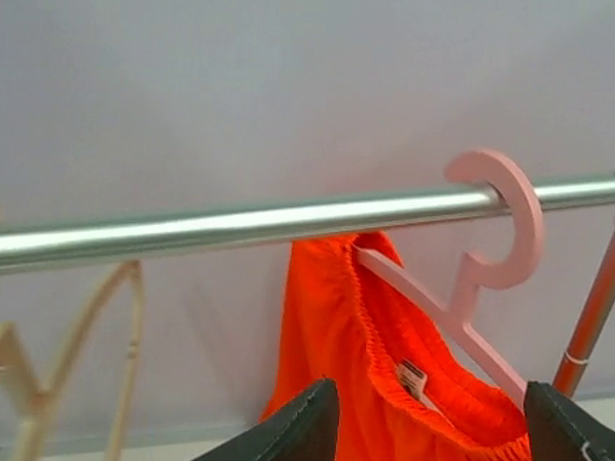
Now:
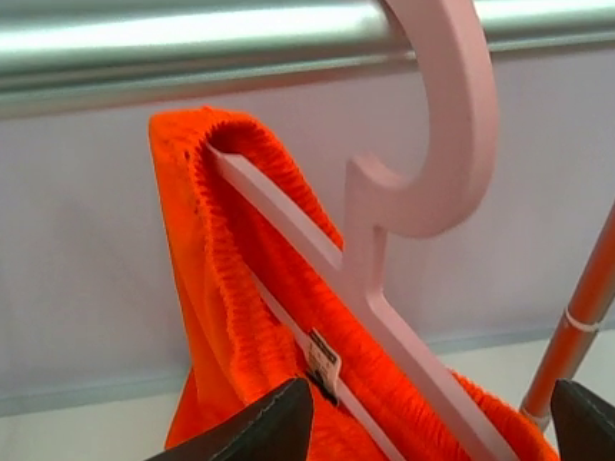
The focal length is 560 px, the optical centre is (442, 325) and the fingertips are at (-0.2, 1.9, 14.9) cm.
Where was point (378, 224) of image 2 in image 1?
[477, 283]
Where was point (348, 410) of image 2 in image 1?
[428, 410]
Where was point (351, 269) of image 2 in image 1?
[456, 307]
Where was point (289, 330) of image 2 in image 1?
[392, 357]
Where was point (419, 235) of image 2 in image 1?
[502, 287]
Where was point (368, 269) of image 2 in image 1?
[467, 308]
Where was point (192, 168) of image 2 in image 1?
[346, 255]
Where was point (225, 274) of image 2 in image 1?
[363, 317]
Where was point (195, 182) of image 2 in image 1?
[347, 263]
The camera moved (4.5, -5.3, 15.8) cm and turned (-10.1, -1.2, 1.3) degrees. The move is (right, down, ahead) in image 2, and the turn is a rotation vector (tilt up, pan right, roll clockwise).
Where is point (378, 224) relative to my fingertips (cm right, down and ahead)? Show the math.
Same point in image 1: (477, 283)
Lens distortion: small
Without the rotation = (477, 283) rotated by (10.1, 1.2, -1.3) degrees = (488, 180)
Parallax in x = 488 - 378 = 110 px
Pixels from centre = 488 - 442 = 46 px
Depth = (focal length * move right - pixels from centre * move ahead) / parallax = (560 * 4.5 - 46 * 15.8) / 110 = (2520 - 726.8) / 110 = 1793.2 / 110 = 16.3 cm
Right of the camera = (x - centre x) * depth / focal length = (378 - 442) * 16.3 / 560 = -1.9 cm
Down from the camera = (y - centre y) * depth / focal length = (224 - 325) * 16.3 / 560 = -2.9 cm
From the fingertips = (right, down, depth) - fingertips = (-1.9, -2.9, 16.3) - (-0.2, 1.9, 14.9) = (-1.7, -4.8, 1.4) cm
Between the fingers? no
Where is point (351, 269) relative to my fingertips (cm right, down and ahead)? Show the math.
Same point in image 1: (456, 307)
Lens distortion: small
Without the rotation = (456, 307) rotated by (10.1, 1.2, -1.3) degrees = (467, 206)
Parallax in x = 467 - 351 = 116 px
Pixels from centre = 467 - 442 = 25 px
Depth = (focal length * move right - pixels from centre * move ahead) / parallax = (560 * 4.5 - 25 * 15.8) / 116 = (2520 - 395) / 116 = 2125 / 116 = 18.3 cm
Right of the camera = (x - centre x) * depth / focal length = (351 - 442) * 18.3 / 560 = -3.0 cm
Down from the camera = (y - centre y) * depth / focal length = (269 - 325) * 18.3 / 560 = -1.8 cm
From the fingertips = (right, down, depth) - fingertips = (-3.0, -1.8, 18.3) - (-0.2, 1.9, 14.9) = (-2.8, -3.7, 3.4) cm
Between the fingers? no
